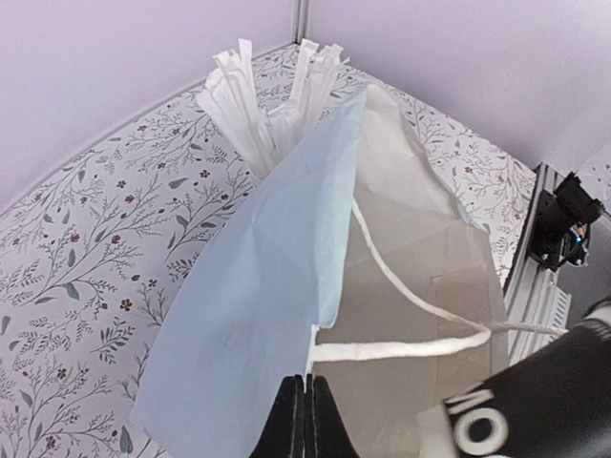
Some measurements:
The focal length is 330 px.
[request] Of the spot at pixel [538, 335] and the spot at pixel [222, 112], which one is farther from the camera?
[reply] spot at pixel [538, 335]
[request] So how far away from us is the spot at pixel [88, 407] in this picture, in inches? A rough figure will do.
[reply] 11
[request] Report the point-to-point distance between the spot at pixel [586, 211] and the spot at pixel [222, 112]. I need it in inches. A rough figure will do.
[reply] 21
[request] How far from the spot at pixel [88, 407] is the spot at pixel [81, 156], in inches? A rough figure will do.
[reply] 17
